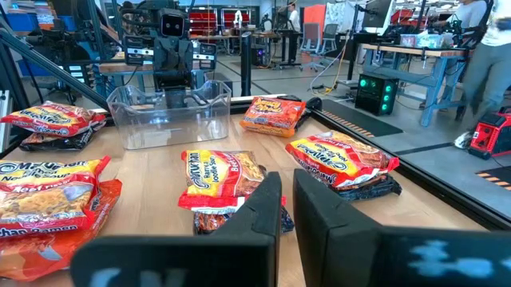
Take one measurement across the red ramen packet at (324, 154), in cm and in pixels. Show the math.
Real size ~ 12.6 cm
Opposite edges: (294, 141), (373, 177)
Size in the image = sqrt((373 - 294)**2 + (177 - 141)**2) = 87 px
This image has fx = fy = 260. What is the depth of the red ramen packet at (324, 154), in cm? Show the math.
Depth = focal length * real size / size in the image = 260 * 12.6 / 87 = 37.7 cm
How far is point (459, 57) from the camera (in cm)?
272.3
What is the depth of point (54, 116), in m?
0.53
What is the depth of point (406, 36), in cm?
287.0
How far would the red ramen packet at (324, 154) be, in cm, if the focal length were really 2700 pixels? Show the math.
Depth = focal length * real size / size in the image = 2700 * 12.6 / 87 = 391.0 cm
